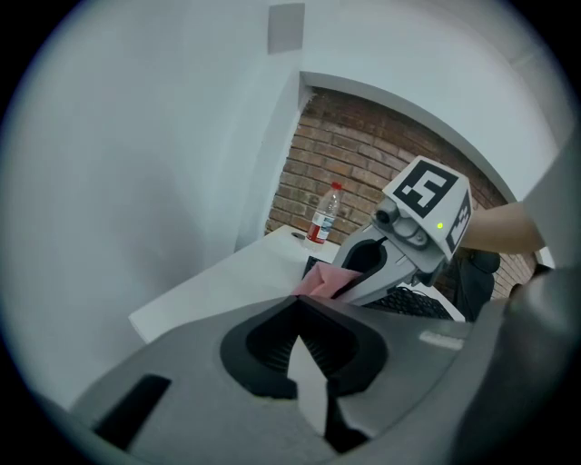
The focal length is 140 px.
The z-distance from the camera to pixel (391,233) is 14.4 cm.
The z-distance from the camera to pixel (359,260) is 17.6 cm.
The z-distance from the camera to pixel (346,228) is 60.2 cm.
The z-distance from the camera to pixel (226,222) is 48.8 cm.
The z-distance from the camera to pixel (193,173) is 33.9 cm.
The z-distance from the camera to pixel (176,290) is 14.4 cm.
